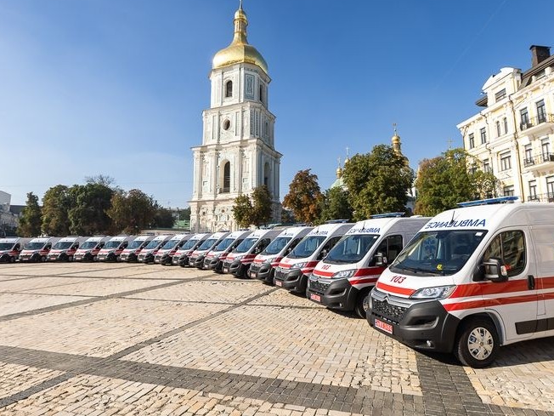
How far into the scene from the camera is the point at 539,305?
5241 mm

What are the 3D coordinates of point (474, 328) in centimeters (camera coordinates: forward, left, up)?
(500, -288, -175)

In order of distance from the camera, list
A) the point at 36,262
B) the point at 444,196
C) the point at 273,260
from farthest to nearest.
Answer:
the point at 36,262
the point at 444,196
the point at 273,260

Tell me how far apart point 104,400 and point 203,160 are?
2249 inches

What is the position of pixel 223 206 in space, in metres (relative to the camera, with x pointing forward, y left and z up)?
(56.09, 8.48, 0.30)

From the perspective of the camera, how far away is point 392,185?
27426mm

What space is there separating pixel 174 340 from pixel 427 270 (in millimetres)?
4829

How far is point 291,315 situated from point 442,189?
2186 centimetres

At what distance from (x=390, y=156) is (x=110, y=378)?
28.4 metres

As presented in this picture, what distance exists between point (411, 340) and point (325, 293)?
3358 millimetres

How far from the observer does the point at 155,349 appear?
640cm

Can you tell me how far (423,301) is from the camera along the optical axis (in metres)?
5.10

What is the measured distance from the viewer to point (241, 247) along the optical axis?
17547 millimetres

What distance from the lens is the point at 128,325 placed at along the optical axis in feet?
26.9

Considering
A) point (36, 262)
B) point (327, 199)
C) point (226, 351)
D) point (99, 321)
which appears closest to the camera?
point (226, 351)

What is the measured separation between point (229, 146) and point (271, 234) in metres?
42.3

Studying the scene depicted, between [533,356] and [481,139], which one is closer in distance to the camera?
[533,356]

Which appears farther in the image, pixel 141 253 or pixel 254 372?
pixel 141 253

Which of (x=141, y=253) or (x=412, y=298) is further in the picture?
(x=141, y=253)

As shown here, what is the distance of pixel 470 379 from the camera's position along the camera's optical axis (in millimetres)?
4636

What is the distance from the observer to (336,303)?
804cm

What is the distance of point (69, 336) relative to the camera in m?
7.40

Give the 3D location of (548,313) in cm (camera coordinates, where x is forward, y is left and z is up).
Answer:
(527, -422, -163)
